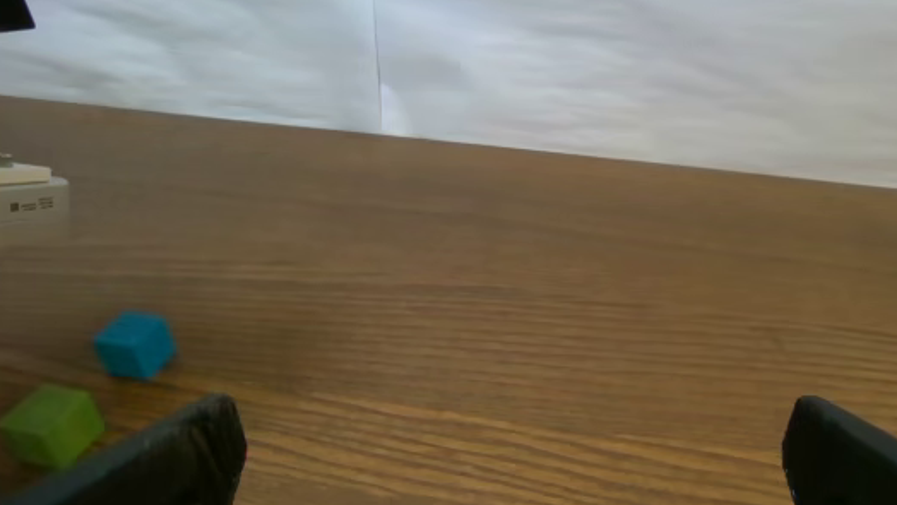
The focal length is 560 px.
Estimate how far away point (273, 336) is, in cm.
35.9
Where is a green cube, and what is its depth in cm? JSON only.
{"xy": [52, 423], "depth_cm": 26.0}
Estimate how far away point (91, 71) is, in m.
0.66
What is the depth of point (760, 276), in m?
0.45
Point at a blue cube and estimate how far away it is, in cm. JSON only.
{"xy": [134, 344], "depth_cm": 31.2}
